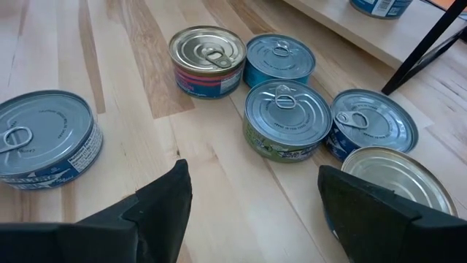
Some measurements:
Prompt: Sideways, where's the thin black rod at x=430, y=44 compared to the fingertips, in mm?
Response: Right by 191 millimetres

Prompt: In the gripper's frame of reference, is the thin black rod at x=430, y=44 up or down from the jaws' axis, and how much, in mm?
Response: Up by 57 millimetres

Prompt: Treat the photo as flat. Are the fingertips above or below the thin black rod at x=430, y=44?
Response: Below

